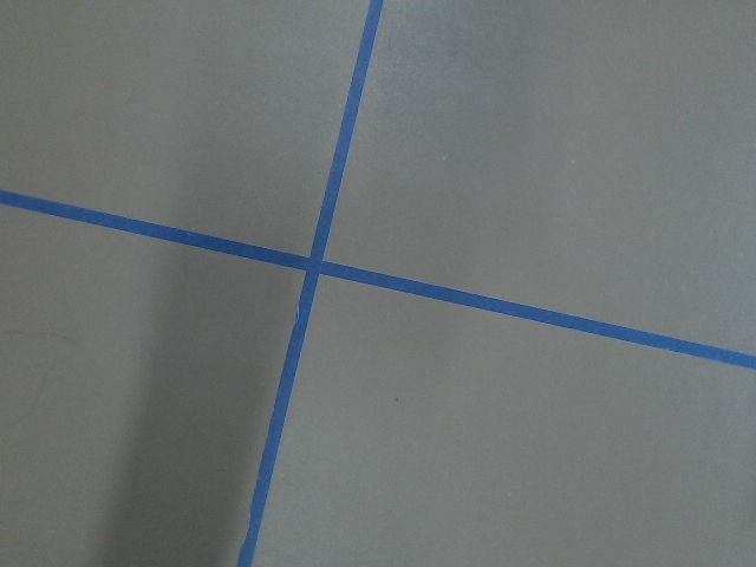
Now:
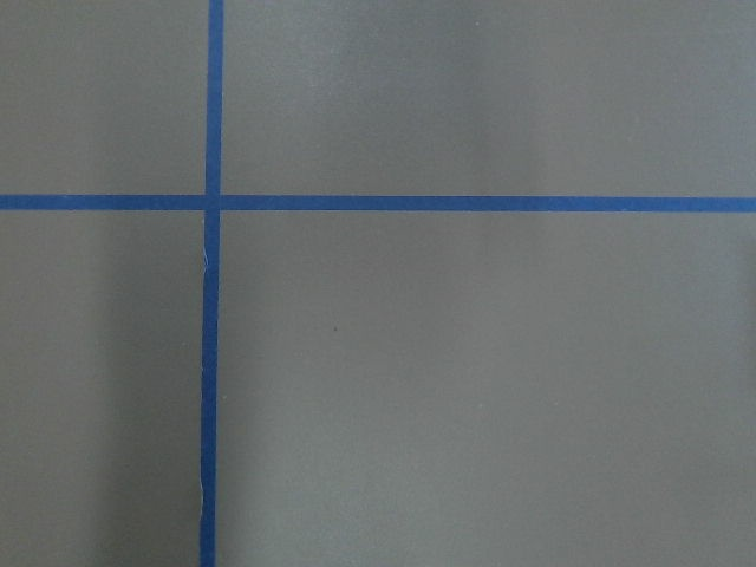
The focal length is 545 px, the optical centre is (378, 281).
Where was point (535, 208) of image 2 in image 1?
[591, 330]
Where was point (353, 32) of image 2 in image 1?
[465, 146]
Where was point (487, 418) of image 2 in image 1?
[513, 508]
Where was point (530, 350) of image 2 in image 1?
[563, 454]
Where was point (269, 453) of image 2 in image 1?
[316, 497]
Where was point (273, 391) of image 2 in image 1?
[331, 443]
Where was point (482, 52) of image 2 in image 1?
[571, 186]
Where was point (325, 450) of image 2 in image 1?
[365, 506]
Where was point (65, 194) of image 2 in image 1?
[189, 231]
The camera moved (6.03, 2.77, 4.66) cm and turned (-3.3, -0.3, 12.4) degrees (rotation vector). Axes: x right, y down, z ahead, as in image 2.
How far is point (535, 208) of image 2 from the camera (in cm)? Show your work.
Match in image 1: (591, 330)
Lens distortion: small
Corrected for the turn = (591, 330) rotated by (3.3, 0.3, -12.4) degrees = (596, 252)
Parallax in x = 596 - 535 = 61 px
Pixels from centre = 596 - 378 = 218 px
Depth = (focal length × move right - pixels from centre × move ahead) / parallax = (545 × 6.03 - 218 × 4.66) / 61 = (3286.35 - 1015.88) / 61 = 2270.47 / 61 = 37.2 cm
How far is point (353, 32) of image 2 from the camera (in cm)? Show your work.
Match in image 1: (465, 146)
Lens distortion: small
Corrected for the turn = (465, 146) rotated by (3.3, 0.3, -12.4) degrees = (434, 96)
Parallax in x = 434 - 353 = 81 px
Pixels from centre = 434 - 378 = 56 px
Depth = (focal length × move right - pixels from centre × move ahead) / parallax = (545 × 6.03 - 56 × 4.66) / 81 = (3286.35 - 260.96) / 81 = 3025.39 / 81 = 37.4 cm
